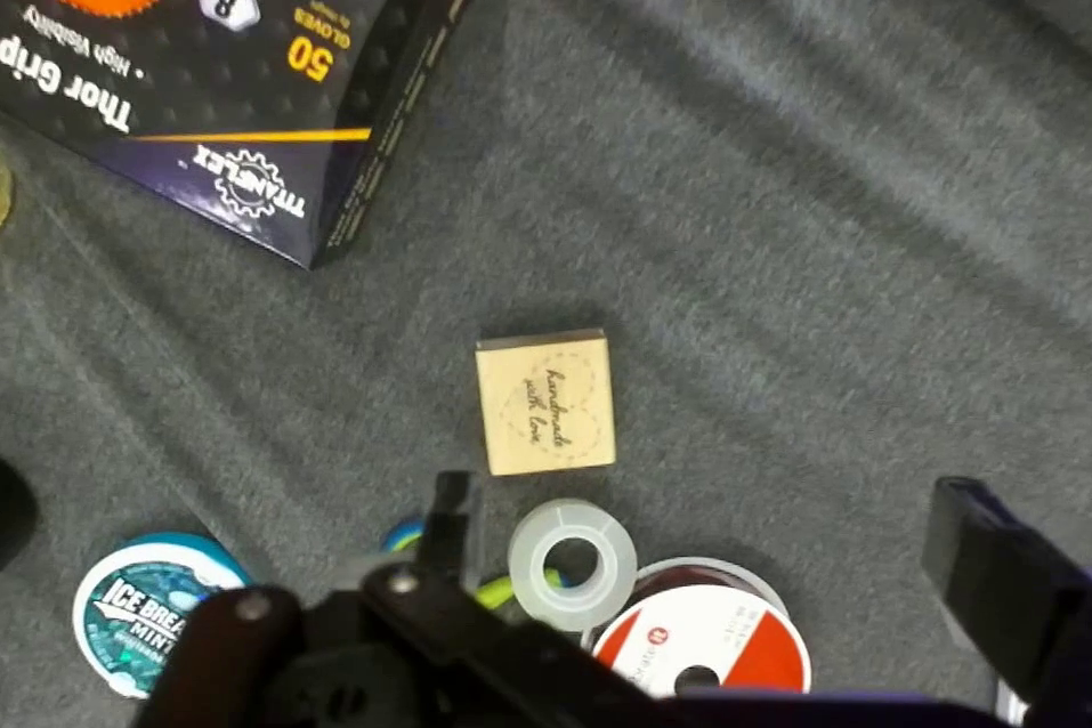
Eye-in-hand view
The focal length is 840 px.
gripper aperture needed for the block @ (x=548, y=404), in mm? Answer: Around 51 millimetres, I'd say.
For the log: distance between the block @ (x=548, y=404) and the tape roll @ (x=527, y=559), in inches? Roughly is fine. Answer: Roughly 3 inches in a straight line.
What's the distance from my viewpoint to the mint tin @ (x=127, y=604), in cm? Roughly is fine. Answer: Looks like 35 centimetres.
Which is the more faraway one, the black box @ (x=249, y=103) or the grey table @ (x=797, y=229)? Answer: It would be the grey table.
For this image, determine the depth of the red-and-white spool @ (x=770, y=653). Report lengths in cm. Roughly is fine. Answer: Estimated at 36 centimetres.
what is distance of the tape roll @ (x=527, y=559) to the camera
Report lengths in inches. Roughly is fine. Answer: Estimated at 13 inches.
